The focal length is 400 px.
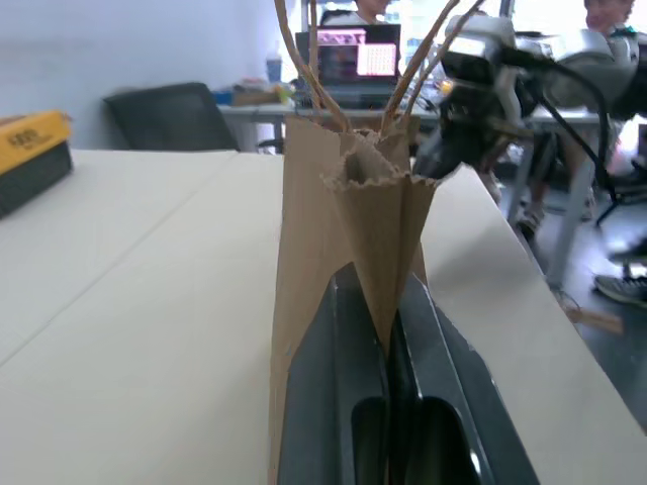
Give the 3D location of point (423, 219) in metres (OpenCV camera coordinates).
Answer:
(0.016, -0.004, 0.064)

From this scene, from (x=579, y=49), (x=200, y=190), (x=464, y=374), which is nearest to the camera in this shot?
(x=464, y=374)

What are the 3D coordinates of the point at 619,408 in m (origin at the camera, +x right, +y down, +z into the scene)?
(0.180, 0.101, 0.240)

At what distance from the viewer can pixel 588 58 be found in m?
0.339

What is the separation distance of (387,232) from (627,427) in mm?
260

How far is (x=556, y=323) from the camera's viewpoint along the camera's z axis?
310 mm

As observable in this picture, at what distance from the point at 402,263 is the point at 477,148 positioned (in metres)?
0.318

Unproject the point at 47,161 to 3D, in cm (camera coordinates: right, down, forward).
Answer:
(-39.5, -11.8, 56.3)

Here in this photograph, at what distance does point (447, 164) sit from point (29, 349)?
0.359m

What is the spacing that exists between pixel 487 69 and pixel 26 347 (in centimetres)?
40.7

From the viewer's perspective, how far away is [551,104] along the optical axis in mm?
353

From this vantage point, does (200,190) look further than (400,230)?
Yes

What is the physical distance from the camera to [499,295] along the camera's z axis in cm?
34.2

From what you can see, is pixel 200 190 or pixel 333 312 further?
pixel 200 190

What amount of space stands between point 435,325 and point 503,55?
0.313 meters

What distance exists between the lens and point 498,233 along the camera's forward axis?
1.451ft

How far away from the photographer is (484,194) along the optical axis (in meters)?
0.552

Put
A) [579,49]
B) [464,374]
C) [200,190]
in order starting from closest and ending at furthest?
1. [464,374]
2. [579,49]
3. [200,190]

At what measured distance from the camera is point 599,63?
1.113 feet

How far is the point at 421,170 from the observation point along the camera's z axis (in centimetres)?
34.8

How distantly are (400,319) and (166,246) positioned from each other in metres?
0.414

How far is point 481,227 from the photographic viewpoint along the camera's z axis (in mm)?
457

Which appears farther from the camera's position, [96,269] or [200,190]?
[200,190]
